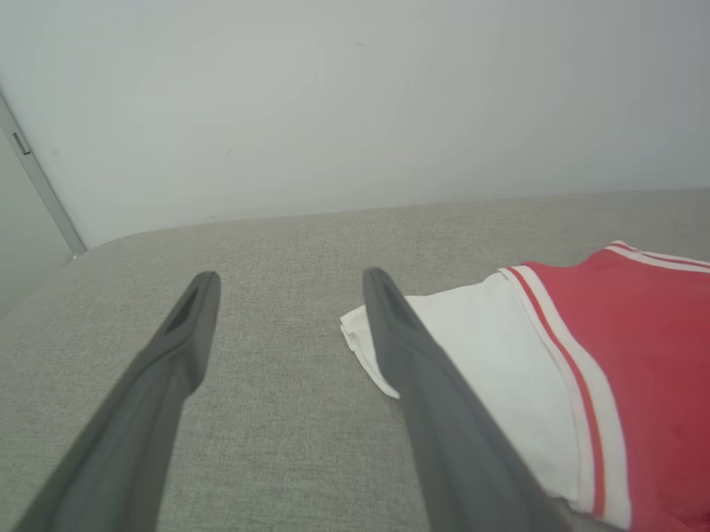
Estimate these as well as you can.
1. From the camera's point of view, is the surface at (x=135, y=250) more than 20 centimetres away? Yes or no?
Yes.
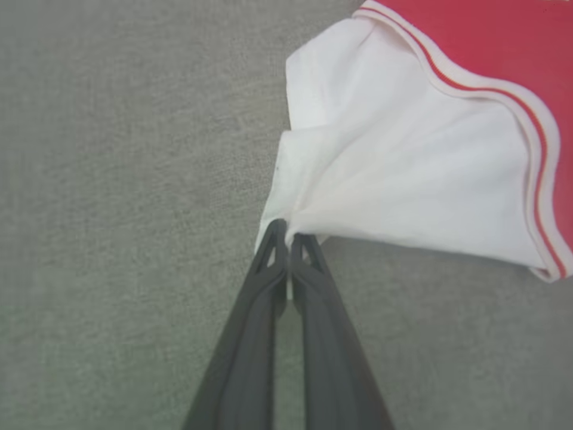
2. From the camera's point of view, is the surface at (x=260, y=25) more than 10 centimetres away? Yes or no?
Yes.
